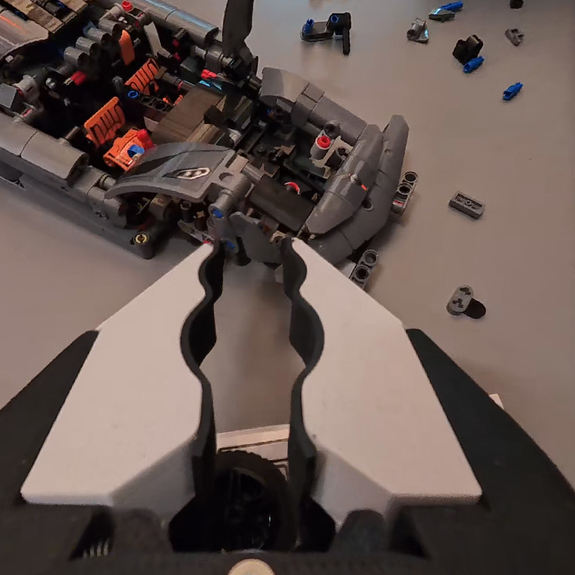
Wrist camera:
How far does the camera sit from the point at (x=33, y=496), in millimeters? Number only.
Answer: 60
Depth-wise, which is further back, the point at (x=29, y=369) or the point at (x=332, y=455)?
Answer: point at (x=29, y=369)
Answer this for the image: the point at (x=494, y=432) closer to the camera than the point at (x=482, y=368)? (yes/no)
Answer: Yes.
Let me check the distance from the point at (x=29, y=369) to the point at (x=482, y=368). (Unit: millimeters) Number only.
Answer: 192
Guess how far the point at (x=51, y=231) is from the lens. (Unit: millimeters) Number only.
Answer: 210
